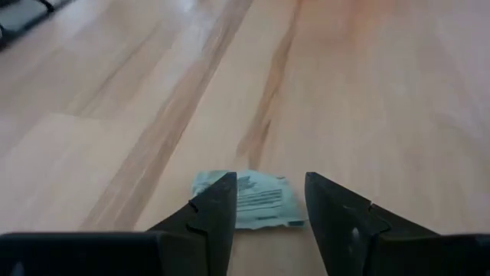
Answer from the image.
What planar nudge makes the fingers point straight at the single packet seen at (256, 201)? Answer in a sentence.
In its own frame, the gripper should go toward the single packet seen at (256, 201) by 0.6 centimetres left and 1.1 centimetres down.
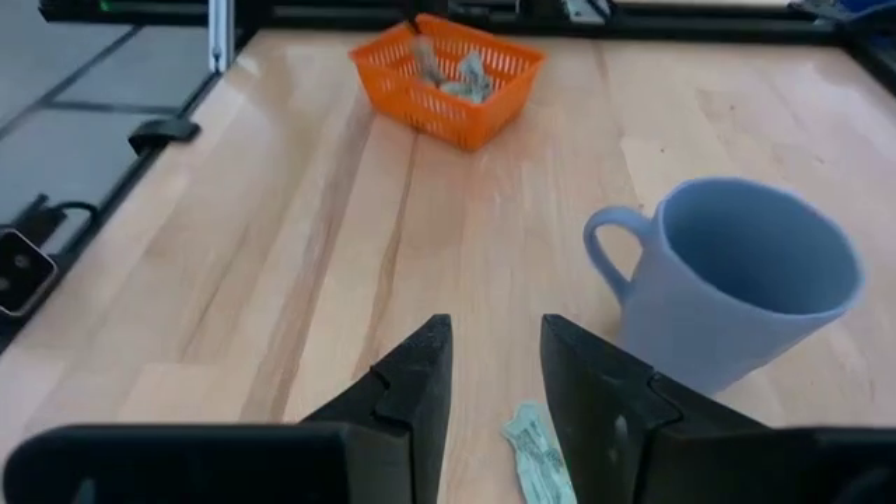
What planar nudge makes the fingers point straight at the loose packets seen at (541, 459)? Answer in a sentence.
In its own frame, the gripper should go toward the loose packets seen at (541, 459) by 3.6 centimetres right and 12.3 centimetres down.
